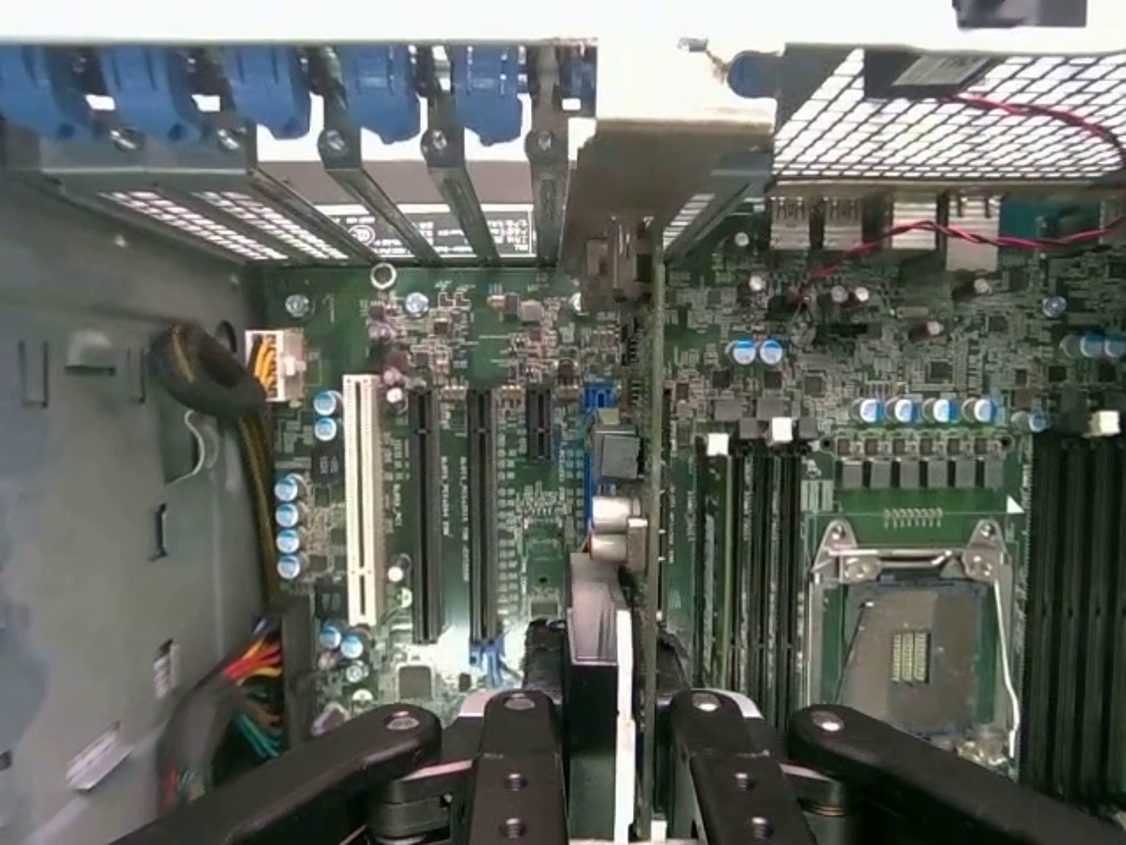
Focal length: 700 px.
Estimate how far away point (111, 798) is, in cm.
16.6
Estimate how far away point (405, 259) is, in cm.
23.8
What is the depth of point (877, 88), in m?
0.12
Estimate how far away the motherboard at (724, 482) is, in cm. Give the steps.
True span ≈ 27.3 cm
Opposite edges: (277, 456), (1029, 500)
Apparent span = √((1029 - 277)² + (500 - 456)²) = 753 px
Depth = focal length · true span / apparent span = 700 · 27.3 / 753 = 25.4 cm
